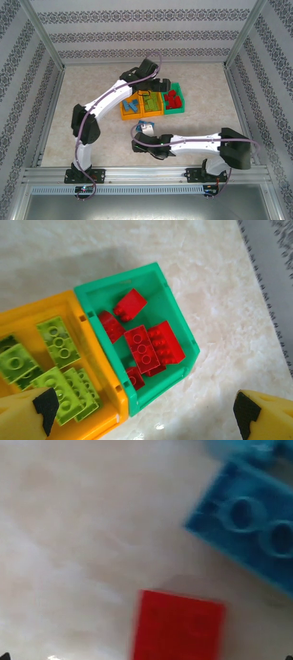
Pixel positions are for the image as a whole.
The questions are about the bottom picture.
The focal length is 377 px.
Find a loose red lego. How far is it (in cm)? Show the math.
Pixel: (178, 639)
Edge pixels: (134, 633), (221, 648)
Size in pixels = sqrt((221 - 134)**2 + (648 - 633)**2) = 88 px
Actual size ~ 3.2 cm
Distance from the camera = focal length * actual size / size in pixels = 377 * 3.2 / 88 = 13.7 cm
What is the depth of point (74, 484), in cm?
17.5
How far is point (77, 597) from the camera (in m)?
0.169
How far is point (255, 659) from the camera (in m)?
0.146
